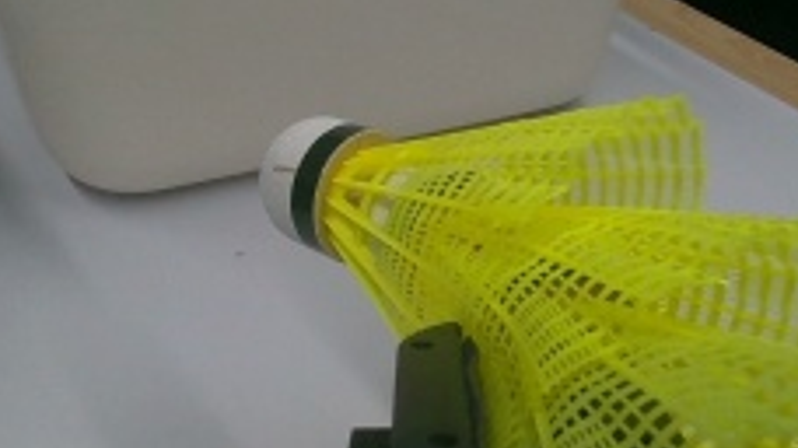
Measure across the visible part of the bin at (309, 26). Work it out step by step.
True size ≈ 22.9 cm
Edge pixels: (8, 56), (600, 56)
Size in the image = 600 − 8 = 592 px
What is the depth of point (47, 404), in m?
0.209
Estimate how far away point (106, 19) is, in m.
0.224
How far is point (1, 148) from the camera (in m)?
0.288
